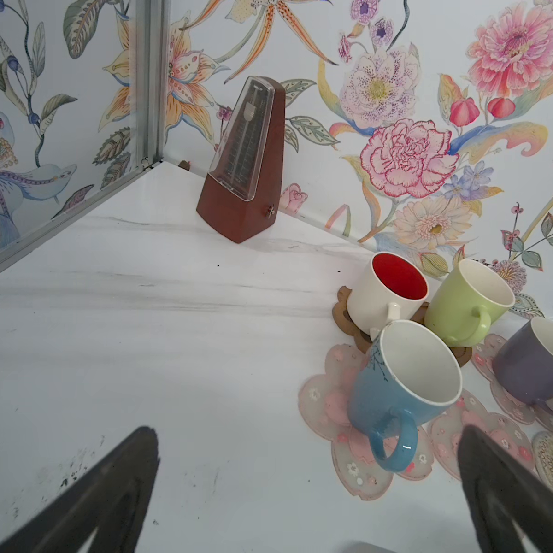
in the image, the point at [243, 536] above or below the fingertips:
Below.
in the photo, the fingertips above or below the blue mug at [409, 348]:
Below.
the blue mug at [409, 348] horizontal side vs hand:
Right.
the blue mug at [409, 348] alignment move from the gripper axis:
Right by 4 in, down by 5 in.
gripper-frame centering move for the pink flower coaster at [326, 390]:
Right by 1 in, down by 7 in.
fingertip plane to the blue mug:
7 in.
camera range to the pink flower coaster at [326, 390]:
14 in.
